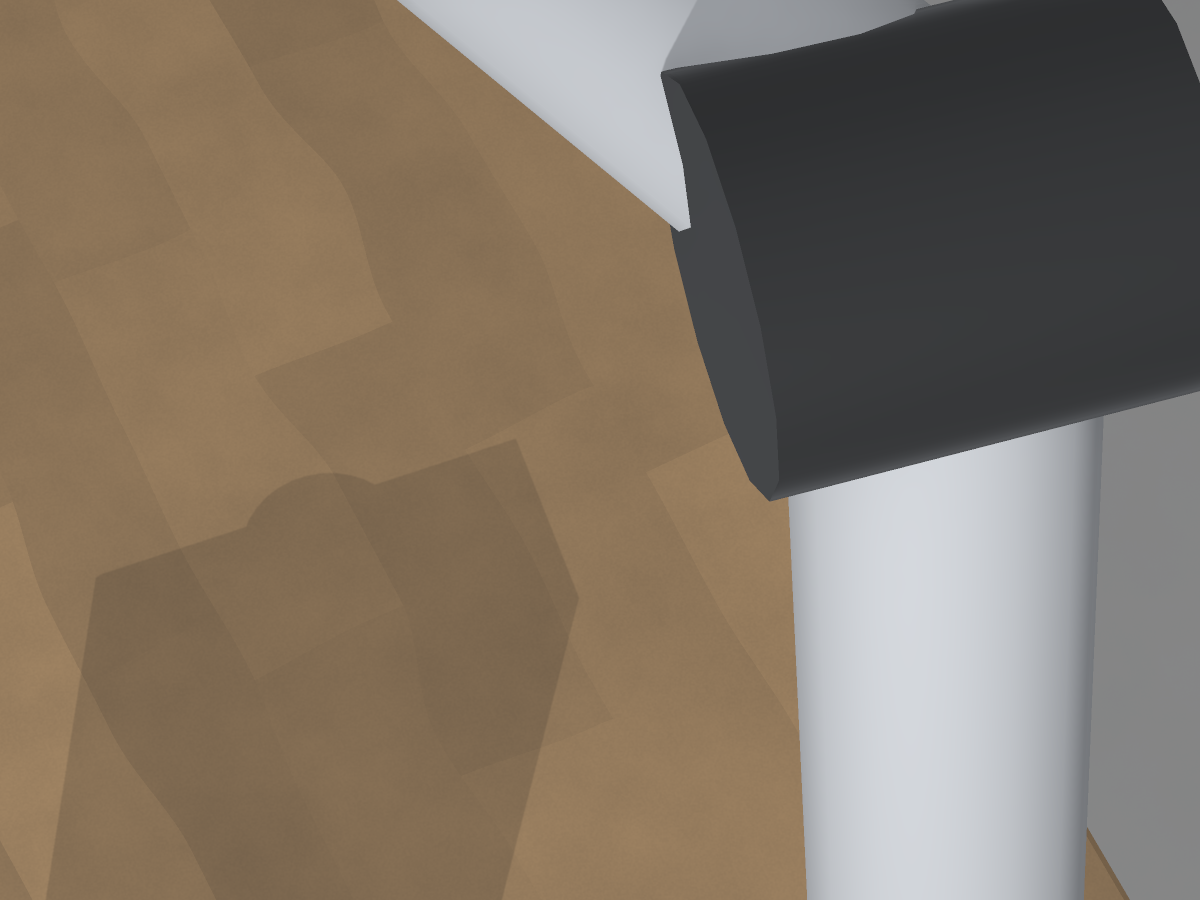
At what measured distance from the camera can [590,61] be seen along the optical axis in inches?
28.42

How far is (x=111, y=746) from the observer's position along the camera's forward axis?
4.079 feet

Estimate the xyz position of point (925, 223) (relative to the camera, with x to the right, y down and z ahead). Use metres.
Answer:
(0.048, -0.034, 0.682)

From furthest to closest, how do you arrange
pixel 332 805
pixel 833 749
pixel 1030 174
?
pixel 332 805, pixel 833 749, pixel 1030 174

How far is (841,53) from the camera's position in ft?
2.290

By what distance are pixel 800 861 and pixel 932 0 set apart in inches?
49.76

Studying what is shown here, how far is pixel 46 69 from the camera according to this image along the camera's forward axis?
133.6 cm

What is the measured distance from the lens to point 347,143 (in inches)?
52.17

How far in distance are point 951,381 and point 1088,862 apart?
0.556 metres

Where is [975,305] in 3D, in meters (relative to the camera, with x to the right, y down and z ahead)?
(0.056, -0.022, 0.685)

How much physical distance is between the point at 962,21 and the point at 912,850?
175 mm

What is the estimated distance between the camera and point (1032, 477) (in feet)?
2.394

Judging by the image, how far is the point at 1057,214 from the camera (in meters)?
0.684

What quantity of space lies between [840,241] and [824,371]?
2.0 centimetres

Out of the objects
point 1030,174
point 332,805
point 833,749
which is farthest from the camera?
point 332,805

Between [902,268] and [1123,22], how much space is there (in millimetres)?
53

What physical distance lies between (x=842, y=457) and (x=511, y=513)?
0.579 meters

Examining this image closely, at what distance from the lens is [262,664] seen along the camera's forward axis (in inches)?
49.36

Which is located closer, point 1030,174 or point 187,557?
point 1030,174

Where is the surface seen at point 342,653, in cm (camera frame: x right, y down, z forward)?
(-7.0, 5.6, 125.5)

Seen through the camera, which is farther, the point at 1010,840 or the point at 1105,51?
the point at 1010,840

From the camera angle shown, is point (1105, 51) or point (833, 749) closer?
point (1105, 51)

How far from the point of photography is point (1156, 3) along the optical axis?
2.291 feet
